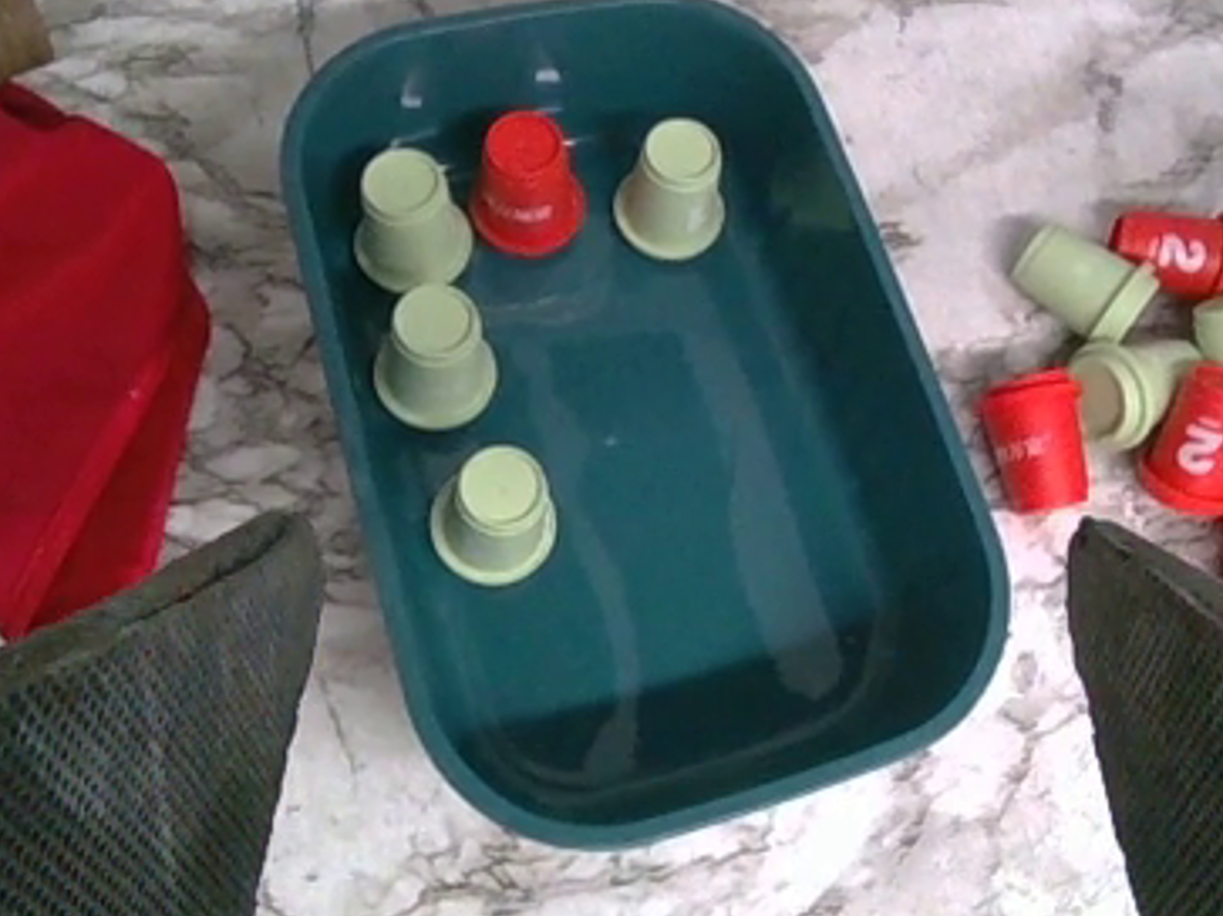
* **width across the green-lidded cup at (439, 362) (centimeters):** 3.3
* **the red cloth at (11, 399) camera range (centimeters):** 38.2
